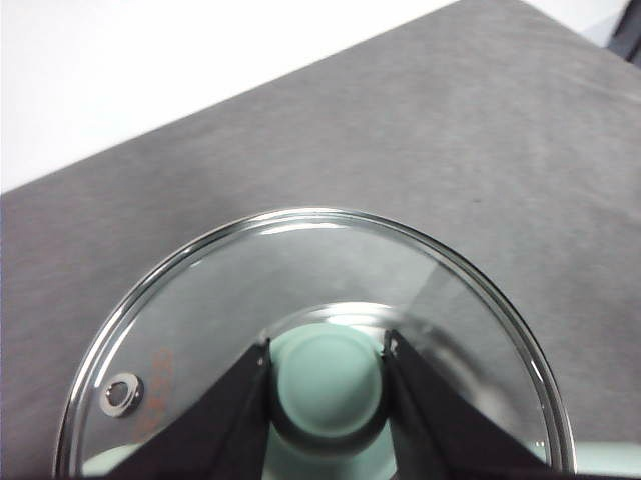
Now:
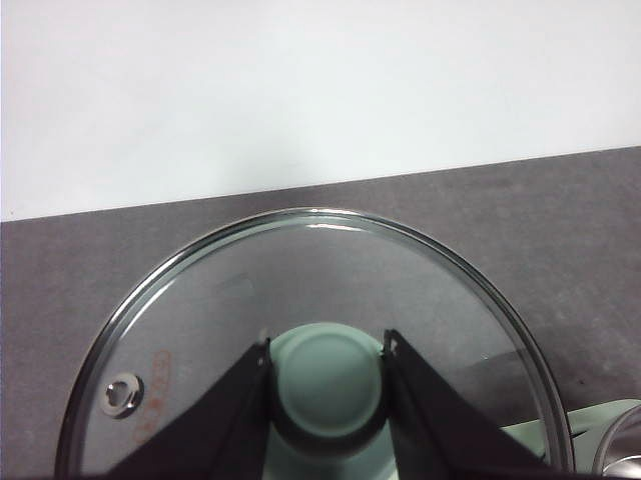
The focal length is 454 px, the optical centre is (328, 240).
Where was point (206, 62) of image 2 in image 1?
out of view
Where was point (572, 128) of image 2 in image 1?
[261, 51]
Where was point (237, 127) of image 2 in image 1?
out of view
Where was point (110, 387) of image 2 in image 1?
moved
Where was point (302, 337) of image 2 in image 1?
moved
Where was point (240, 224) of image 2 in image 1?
moved
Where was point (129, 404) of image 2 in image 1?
moved
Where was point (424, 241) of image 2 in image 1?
moved
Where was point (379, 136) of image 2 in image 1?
[19, 122]
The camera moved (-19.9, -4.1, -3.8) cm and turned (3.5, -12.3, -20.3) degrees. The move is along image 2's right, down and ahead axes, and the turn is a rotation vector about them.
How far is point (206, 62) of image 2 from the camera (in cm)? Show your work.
Match in image 1: out of view, so can't triangulate
Depth by eye ≈ 39.8 cm
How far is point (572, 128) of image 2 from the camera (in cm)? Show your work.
Match in image 1: (261, 51)
Lens distortion: small
Without the rotation = (261, 51) rotated by (-3.5, 12.3, 20.3) degrees = (421, 87)
Shift in x = 421 − 572 = -151 px
Pixels from centre = 421 − 328 = 93 px
Depth = (focal length × move right − pixels from centre × move ahead) ÷ shift = (454 × (-19.9) − 93 × (-3.8)) ÷ (-151) = (-9034.6 − (-353.4)) ÷ (-151) = -8681.2 ÷ (-151) = 57.5 cm
